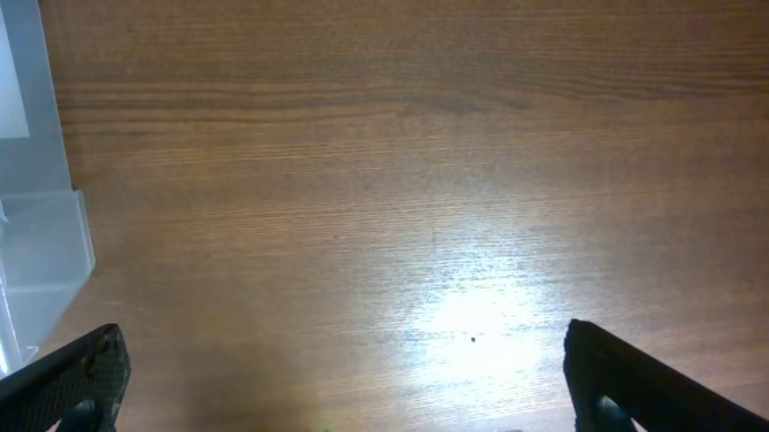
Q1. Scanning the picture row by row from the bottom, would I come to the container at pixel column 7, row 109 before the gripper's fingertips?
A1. no

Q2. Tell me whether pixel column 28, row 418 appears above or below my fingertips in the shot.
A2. below

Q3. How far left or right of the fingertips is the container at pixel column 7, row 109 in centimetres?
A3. left: 22.4

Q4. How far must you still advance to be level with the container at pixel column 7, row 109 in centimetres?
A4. 21.5

